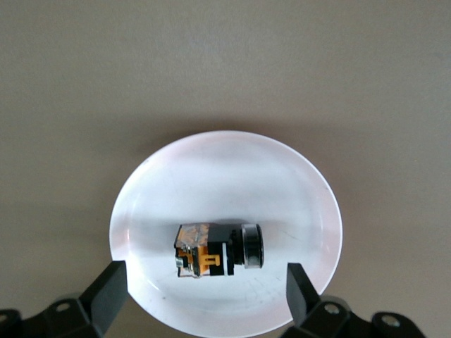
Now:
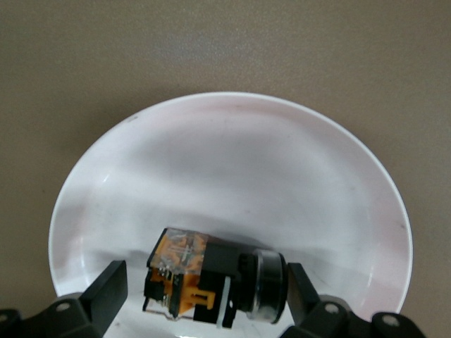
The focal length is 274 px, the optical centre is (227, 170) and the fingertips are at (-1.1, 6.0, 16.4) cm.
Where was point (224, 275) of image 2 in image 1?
[221, 242]
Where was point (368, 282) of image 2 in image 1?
[321, 230]
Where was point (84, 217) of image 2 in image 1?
[128, 229]
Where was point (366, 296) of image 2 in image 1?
[322, 239]
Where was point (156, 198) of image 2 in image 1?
[170, 206]
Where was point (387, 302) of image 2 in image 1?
[334, 241]
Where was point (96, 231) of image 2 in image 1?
[136, 236]
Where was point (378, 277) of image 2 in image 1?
[326, 226]
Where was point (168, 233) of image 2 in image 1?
[183, 227]
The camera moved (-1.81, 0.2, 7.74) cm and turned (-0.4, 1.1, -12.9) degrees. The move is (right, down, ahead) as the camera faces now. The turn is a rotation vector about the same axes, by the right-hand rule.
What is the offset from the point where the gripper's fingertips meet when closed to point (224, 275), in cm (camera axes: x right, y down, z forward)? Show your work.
Same point in image 1: (221, 242)
Lens distortion: small
Corrected for the turn = (221, 242) rotated by (0.4, -1.1, 12.9) degrees = (200, 236)
Parallax in y = 236 - 275 = -39 px
Pixels from centre = 236 - 170 = 66 px
Depth = (focal length * move down - pixels from centre * move ahead) / parallax = (274 * 0.2 - 66 * 7.74) / (-39) = (54.8 - 510.84) / (-39) = -456.04 / (-39) = 11.7 cm
Right of the camera = (x - centre x) * depth / focal length = (224 - 227) * 11.7 / 274 = -0.1 cm
Down from the camera = (y - centre y) * depth / focal length = (275 - 170) * 11.7 / 274 = 4.5 cm
Offset = (right, down, depth) - fingertips = (-0.1, 4.5, 11.7) - (-1.1, 6.0, 16.4) = (1.0, -1.5, -4.7) cm
Between the fingers? no
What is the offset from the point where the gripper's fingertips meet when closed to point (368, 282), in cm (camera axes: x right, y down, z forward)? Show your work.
Same point in image 1: (321, 230)
Lens distortion: small
Corrected for the turn = (321, 230) rotated by (0.4, -1.1, 12.9) degrees = (300, 246)
Parallax in x = 300 - 368 = -68 px
Pixels from centre = 300 - 227 = 73 px
Depth = (focal length * move right - pixels from centre * move ahead) / parallax = (274 * (-1.81) - 73 * 7.74) / (-68) = (-495.94 - 565.02) / (-68) = -1060.96 / (-68) = 15.6 cm
Right of the camera = (x - centre x) * depth / focal length = (368 - 227) * 15.6 / 274 = 8.0 cm
Down from the camera = (y - centre y) * depth / focal length = (282 - 170) * 15.6 / 274 = 6.4 cm
Offset = (right, down, depth) - fingertips = (8.0, 6.4, 15.6) - (-1.1, 6.0, 16.4) = (9.1, 0.4, -0.8) cm
Between the fingers? no
